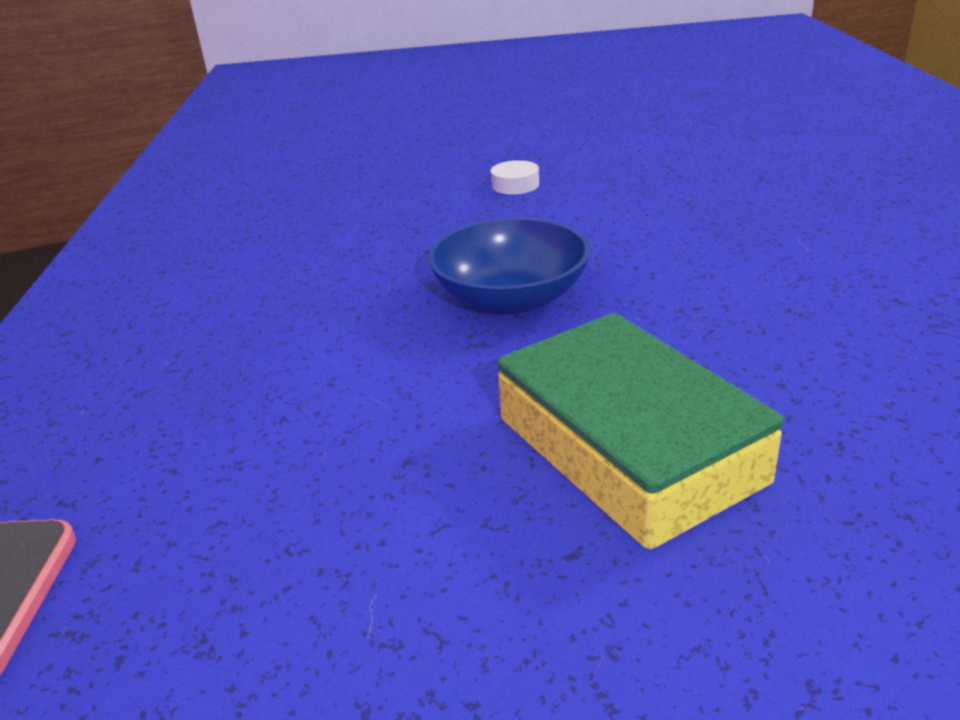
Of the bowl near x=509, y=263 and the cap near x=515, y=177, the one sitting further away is the cap.
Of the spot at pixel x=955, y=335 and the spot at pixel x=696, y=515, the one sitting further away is the spot at pixel x=955, y=335.
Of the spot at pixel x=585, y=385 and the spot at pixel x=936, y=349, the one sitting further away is the spot at pixel x=936, y=349.
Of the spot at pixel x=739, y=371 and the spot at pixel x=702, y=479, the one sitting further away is the spot at pixel x=739, y=371.
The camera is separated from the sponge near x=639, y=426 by 317mm.
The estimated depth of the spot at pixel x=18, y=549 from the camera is 321mm.
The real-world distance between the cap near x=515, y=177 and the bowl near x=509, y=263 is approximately 125mm.
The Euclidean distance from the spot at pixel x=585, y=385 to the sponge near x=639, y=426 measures 34mm.
